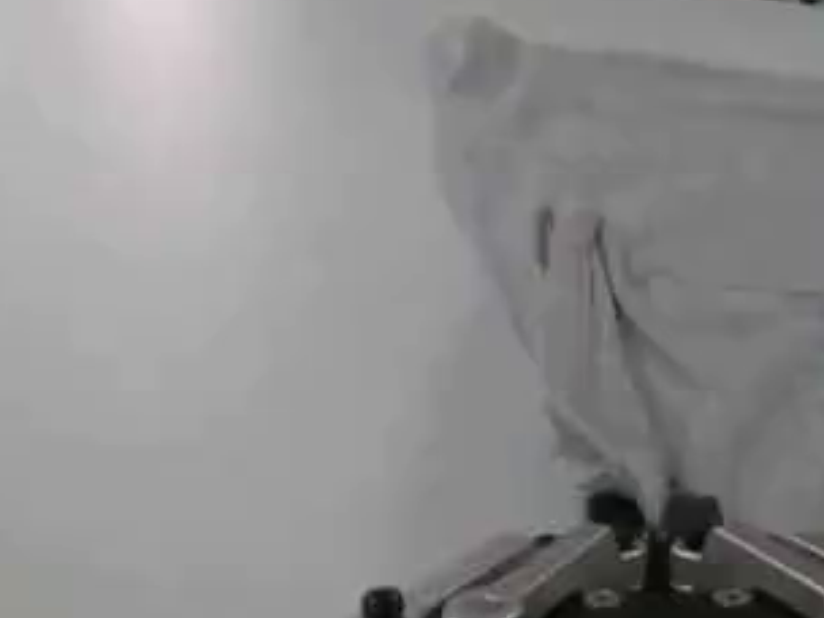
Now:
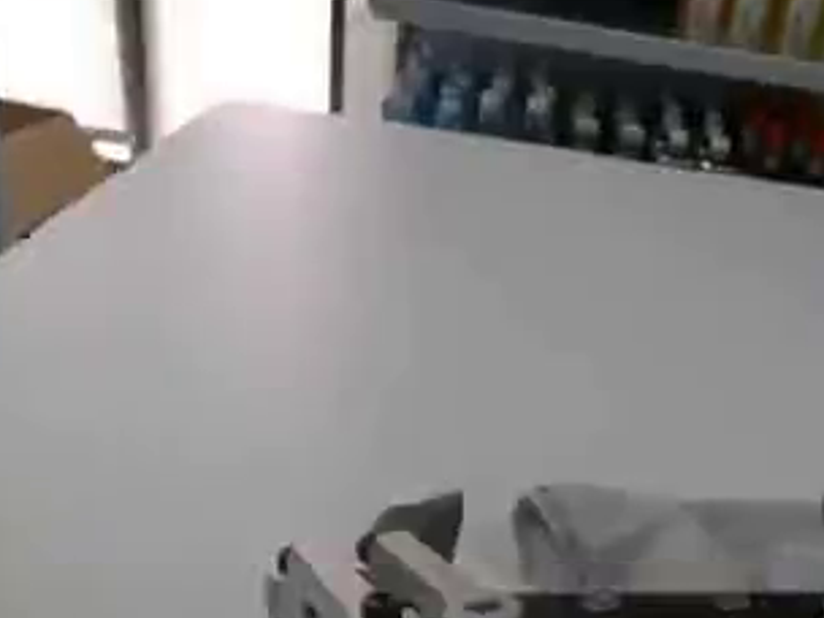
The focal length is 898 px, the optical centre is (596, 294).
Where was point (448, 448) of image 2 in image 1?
[351, 250]
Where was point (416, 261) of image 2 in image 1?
[312, 59]
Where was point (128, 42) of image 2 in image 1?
out of view
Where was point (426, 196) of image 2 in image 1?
out of view
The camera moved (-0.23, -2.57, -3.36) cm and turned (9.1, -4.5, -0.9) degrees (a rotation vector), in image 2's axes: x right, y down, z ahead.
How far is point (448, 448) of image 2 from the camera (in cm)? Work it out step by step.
In image 1: (351, 250)
Lens distortion: small
With the camera's turn undone = (351, 250) rotated by (-9.1, 4.5, 0.9) degrees = (424, 389)
Parallax in y = 389 - 448 = -59 px
Pixels from centre = 389 - 294 = 95 px
Depth = (focal length × move down - pixels from centre × move ahead) / parallax = (898 × (-2.57) - 95 × (-3.36)) / (-59) = (-2307.86 - (-319.2)) / (-59) = -1988.66 / (-59) = 33.7 cm
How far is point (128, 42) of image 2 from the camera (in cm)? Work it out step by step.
In image 1: out of view, so can't triangulate
Estimated depth ≈ 195.1 cm
